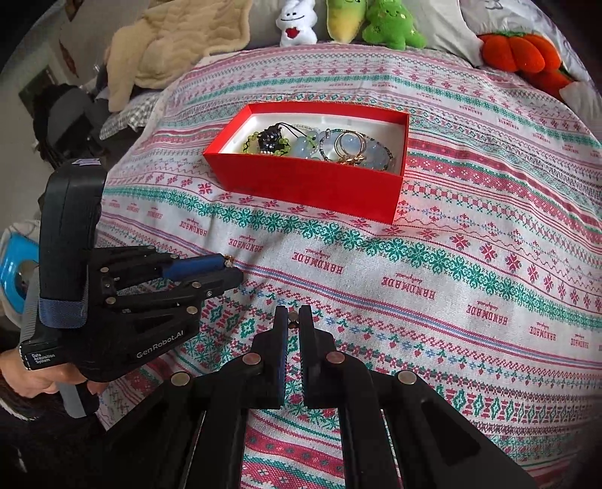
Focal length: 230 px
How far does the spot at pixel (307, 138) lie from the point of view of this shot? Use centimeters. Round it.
19
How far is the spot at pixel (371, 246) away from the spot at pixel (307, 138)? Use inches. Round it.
4
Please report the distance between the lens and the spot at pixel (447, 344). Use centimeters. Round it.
13
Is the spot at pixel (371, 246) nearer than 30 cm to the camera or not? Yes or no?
Yes
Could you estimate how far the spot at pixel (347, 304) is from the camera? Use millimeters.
161
